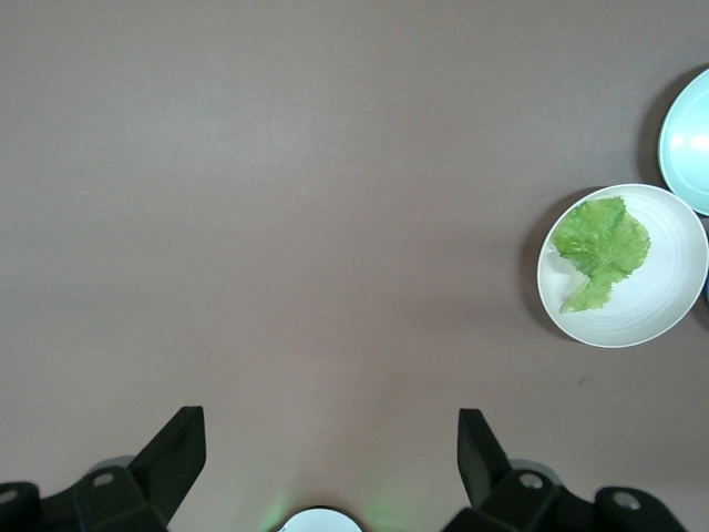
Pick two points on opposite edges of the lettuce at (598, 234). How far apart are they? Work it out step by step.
Physical size ~ 14.5 cm
Endpoints: (593, 199), (609, 300)
Apparent size = sqrt((609 - 593)**2 + (300 - 199)**2) = 102 px
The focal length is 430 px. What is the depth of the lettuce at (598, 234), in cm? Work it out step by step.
Distance = focal length * physical size / apparent size = 430 * 14.5 / 102 = 61.1 cm
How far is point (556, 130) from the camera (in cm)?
56.9
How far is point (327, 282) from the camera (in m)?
0.624
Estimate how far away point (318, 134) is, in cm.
58.2
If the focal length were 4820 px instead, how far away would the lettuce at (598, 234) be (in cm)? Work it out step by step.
Distance = focal length * physical size / apparent size = 4820 * 14.5 / 102 = 685.2 cm
